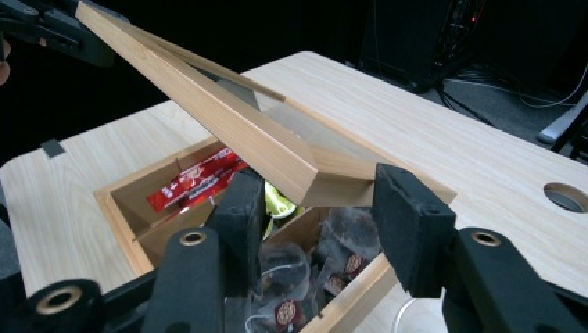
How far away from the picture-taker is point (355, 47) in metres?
1.808

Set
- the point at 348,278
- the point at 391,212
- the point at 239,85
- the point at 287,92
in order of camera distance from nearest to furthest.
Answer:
the point at 391,212 < the point at 348,278 < the point at 239,85 < the point at 287,92

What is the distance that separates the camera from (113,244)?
1.051 ft

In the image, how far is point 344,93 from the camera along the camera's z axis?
1.816ft

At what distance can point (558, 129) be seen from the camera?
1.502 meters

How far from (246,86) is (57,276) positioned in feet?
0.870

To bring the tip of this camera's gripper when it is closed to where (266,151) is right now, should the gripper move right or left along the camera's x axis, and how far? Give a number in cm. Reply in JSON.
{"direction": "left", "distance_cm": 1.7}

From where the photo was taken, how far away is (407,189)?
0.265 ft

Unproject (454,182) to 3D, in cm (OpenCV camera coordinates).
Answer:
(20.7, 2.1, 38.7)

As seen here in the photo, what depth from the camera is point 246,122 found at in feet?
0.322

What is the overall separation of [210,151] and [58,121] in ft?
2.332

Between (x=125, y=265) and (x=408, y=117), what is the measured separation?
447mm

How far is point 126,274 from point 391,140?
0.377 m

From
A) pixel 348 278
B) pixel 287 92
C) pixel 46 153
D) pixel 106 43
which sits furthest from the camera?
pixel 287 92

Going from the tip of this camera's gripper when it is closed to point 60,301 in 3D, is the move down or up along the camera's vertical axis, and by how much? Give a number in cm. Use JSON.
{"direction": "down", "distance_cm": 1.8}

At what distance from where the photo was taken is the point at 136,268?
22.1cm

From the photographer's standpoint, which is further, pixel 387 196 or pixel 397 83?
pixel 397 83

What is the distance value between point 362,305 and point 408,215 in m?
0.181

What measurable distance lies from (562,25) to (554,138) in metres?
0.508

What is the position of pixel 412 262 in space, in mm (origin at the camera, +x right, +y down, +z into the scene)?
(29, 23, 73)

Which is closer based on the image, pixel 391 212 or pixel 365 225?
pixel 391 212

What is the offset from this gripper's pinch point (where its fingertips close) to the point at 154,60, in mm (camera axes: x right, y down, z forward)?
(-84, -64, 49)

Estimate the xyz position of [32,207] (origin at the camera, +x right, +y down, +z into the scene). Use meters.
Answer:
(-0.314, 0.050, 0.360)

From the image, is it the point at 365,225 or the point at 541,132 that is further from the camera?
the point at 541,132

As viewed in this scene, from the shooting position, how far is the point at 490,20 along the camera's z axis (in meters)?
1.680

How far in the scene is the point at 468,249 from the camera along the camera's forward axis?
0.062 m

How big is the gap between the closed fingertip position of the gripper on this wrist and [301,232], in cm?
16.5
